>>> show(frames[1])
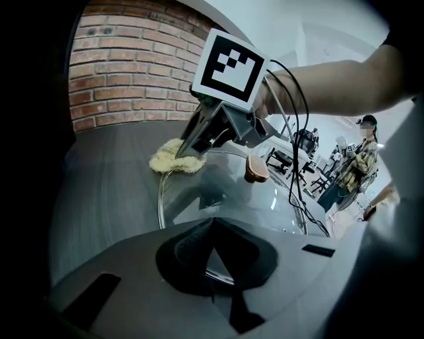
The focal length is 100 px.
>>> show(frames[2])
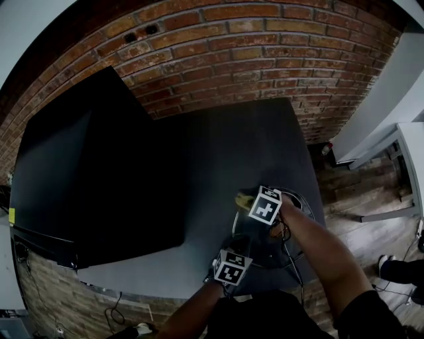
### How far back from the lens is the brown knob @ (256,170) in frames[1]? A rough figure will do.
I'd estimate 5in.

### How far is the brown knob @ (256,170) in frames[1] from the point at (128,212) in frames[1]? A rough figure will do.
Straight line: 8in.

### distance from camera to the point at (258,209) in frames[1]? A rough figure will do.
Somewhere near 7in.

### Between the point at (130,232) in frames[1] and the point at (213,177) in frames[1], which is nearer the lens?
The point at (130,232) in frames[1] is nearer.

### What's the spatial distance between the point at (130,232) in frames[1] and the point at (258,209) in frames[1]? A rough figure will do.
Roughly 8in in a straight line.

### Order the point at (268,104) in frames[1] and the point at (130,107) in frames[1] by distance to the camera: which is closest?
The point at (268,104) in frames[1], I think.

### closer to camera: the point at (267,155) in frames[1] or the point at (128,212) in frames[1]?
Pretty sure it's the point at (128,212) in frames[1].

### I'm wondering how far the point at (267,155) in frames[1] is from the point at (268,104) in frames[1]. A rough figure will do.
I'd say 74in.

